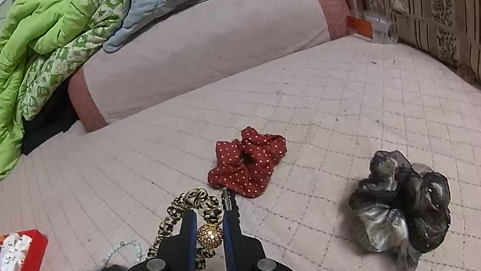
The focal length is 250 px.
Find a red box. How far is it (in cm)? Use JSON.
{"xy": [28, 262], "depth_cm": 26.4}
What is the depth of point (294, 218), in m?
0.22
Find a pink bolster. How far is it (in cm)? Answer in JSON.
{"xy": [203, 46], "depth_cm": 53.2}
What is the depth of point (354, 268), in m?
0.16
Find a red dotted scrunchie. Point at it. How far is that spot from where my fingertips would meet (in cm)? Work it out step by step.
Where the fingertips would meet: pixel (208, 221), depth ≈ 12.9 cm
Red dotted scrunchie: pixel (247, 166), depth ≈ 26.9 cm
Ahead = object depth - fingertip depth = 26.9 - 12.9 = 14.0 cm
Right of the fingertips ≈ 4.4 cm
Down from the fingertips ≈ -2.3 cm
Total distance = √(ahead² + right² + down²) = √(14.0² + 4.4² + (-2.3)²) = 14.9 cm
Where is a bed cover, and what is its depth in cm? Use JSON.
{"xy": [330, 102], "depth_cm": 33.0}
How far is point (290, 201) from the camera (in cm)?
24.1
